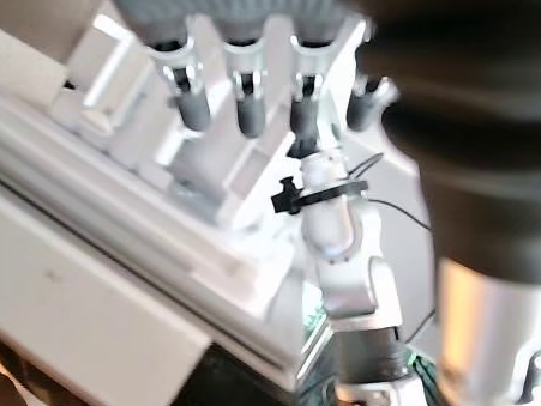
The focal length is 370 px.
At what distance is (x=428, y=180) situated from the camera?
0.224 ft

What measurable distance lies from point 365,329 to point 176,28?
26.6 cm

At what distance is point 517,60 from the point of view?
4.8 centimetres

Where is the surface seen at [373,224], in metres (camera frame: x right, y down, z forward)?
(0.087, 0.018, 0.312)

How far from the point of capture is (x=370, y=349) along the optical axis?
29.8 centimetres

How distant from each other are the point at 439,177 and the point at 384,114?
0.016 metres

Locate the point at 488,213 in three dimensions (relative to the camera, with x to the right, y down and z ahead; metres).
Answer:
(0.038, 0.002, 0.064)

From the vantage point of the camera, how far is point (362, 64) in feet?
0.224

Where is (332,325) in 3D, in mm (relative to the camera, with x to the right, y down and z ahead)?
(54, 105, 311)

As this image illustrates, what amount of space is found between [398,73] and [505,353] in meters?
0.072

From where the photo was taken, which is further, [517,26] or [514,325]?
[514,325]

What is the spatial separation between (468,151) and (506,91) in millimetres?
11

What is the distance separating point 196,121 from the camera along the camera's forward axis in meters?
0.171

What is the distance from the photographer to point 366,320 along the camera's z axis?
0.300 metres

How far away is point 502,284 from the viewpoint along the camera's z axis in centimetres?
7.3

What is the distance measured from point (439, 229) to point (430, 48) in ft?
0.117

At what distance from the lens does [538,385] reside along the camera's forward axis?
0.308 ft

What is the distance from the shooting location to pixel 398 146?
7.0 cm

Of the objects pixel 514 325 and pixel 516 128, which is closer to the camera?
pixel 516 128
